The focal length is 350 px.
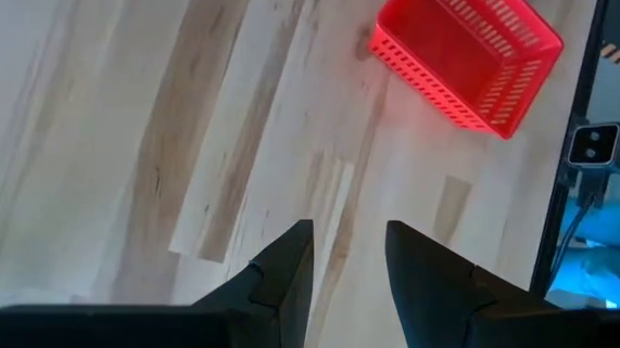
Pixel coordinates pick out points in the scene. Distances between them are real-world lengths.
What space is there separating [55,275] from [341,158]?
0.242 m

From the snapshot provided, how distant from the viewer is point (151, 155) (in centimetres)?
28.2

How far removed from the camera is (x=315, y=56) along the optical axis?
312mm

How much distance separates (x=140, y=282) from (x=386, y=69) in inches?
10.97

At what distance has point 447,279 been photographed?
0.068m

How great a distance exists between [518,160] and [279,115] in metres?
0.255

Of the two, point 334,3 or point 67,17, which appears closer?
point 67,17

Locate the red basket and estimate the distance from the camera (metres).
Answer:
[468, 49], 0.347 metres

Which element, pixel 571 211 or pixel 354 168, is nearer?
pixel 354 168

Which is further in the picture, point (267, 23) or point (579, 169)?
point (579, 169)

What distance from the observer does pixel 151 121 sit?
28.2 cm

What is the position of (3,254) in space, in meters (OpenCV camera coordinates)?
(-0.221, 0.058, 0.261)

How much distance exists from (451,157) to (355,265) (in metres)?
0.141

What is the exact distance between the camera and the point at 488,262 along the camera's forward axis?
1.161 ft

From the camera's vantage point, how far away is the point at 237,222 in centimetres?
29.7

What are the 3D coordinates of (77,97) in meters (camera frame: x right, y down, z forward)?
(-0.175, -0.058, 0.271)

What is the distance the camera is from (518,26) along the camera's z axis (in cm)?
31.6

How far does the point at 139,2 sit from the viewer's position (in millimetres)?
281
